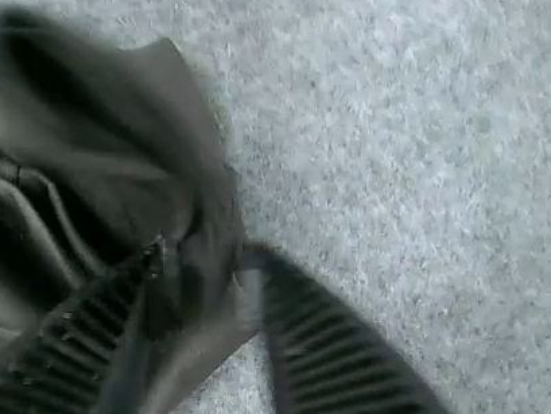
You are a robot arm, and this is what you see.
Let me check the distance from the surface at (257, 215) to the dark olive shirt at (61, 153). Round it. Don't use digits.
Nine centimetres
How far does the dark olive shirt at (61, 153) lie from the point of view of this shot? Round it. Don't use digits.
Nineteen centimetres
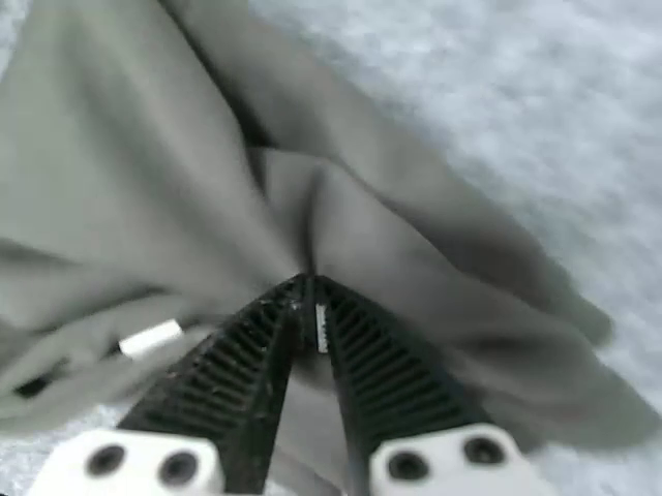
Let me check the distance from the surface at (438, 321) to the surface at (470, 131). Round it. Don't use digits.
Five centimetres
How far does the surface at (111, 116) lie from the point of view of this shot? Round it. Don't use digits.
Eleven centimetres
